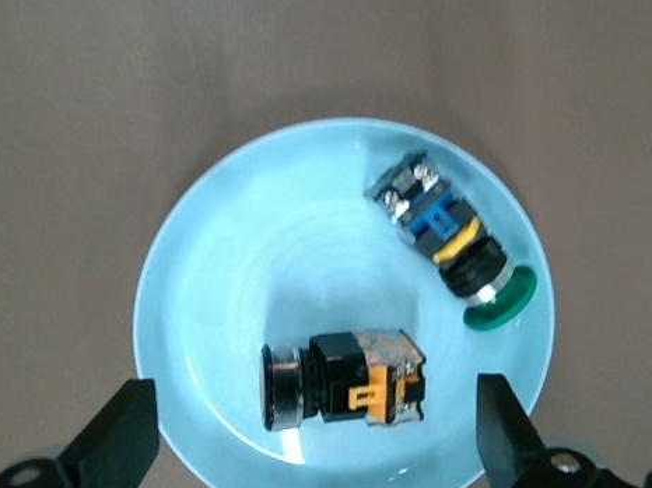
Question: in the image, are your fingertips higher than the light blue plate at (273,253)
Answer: No.

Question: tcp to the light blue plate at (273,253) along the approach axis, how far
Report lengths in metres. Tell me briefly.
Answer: Roughly 0.085 m.

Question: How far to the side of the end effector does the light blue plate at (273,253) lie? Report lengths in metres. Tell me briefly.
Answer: About 0.026 m left.

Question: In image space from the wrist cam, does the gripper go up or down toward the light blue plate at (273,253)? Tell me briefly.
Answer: Should be up.

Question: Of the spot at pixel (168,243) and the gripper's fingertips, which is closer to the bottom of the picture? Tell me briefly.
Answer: The gripper's fingertips are nearer the bottom of the picture than the spot at pixel (168,243).

